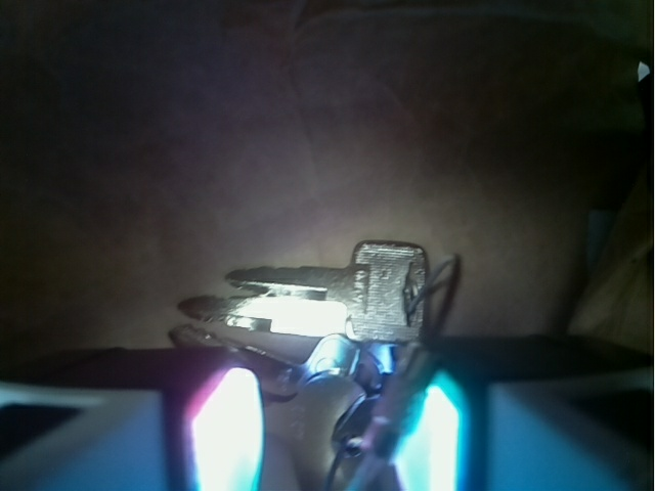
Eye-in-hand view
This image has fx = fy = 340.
Has the spot at 463,100 got more than 100 millimetres of space between it and the camera? (yes/no) No
Say whether the spot at 382,154 is located less than 30 millimetres from the camera that shot this. (yes/no) No
For the log: distance between the spot at 382,154 and the spot at 445,259 (mm)? Roughly is fine. Leave out the unit. 30
Estimate, in the real 3D scene, the distance from the spot at 463,100 to the spot at 79,317. (Unit: mm) Roughly is fine. Leave out the unit. 112
Estimate the distance that separates the spot at 300,304 and the spot at 267,193. (Unit: mm) Roughly is fine. Leave out the unit. 29
